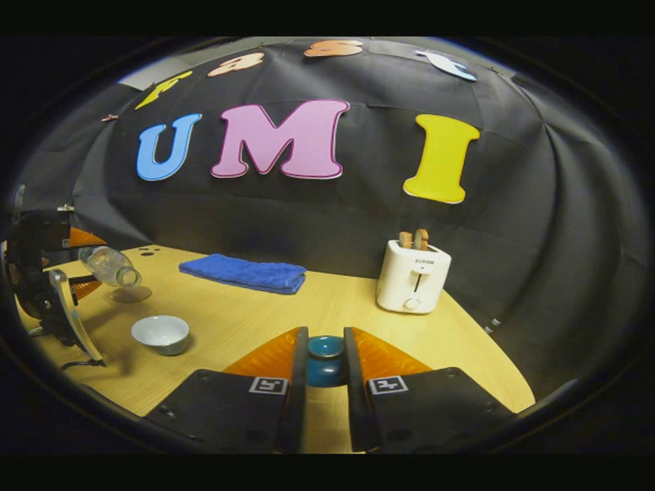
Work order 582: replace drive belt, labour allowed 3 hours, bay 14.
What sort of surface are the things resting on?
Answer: A light wooden table
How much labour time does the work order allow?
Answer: 3 hours
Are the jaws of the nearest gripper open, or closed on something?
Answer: Closed on something
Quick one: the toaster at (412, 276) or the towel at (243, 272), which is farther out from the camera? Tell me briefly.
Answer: Farther: the towel
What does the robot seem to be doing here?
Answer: Picking up or moving tableware
